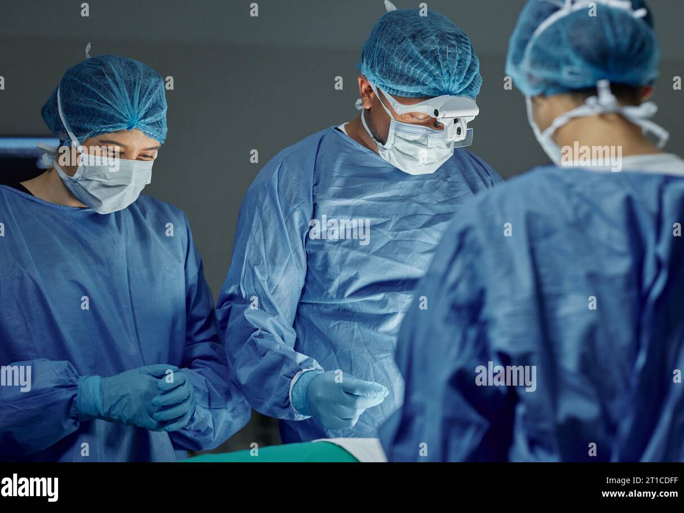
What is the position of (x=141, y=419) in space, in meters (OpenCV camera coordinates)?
(-0.46, 0.38, 1.81)

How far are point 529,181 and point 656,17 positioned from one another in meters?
0.91

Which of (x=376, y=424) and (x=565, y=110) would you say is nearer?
(x=565, y=110)

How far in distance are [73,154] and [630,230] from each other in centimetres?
129

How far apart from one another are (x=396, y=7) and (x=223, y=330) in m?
0.94

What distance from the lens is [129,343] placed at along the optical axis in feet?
6.20

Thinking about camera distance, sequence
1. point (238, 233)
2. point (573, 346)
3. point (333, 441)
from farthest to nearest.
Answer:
point (238, 233)
point (333, 441)
point (573, 346)

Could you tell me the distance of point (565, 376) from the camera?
1.32 meters

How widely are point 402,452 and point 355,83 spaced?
1.04m

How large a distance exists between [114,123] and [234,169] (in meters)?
0.32

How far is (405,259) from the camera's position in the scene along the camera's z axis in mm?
1913

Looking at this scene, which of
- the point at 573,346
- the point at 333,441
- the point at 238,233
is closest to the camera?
the point at 573,346

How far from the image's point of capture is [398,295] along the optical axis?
190 centimetres

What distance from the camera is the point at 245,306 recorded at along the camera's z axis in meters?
1.89

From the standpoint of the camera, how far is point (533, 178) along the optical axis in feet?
4.45

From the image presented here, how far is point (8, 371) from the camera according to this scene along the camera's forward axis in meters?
1.80

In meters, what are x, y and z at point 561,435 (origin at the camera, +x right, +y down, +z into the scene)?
(0.37, 0.30, 1.33)

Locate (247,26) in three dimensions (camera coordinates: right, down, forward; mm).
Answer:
(-246, -601, 2044)

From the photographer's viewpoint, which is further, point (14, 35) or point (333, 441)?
point (14, 35)

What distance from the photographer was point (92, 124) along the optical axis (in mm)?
1878

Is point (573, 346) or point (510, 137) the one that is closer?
point (573, 346)

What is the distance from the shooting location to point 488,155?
6.57 feet

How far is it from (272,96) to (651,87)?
94 cm
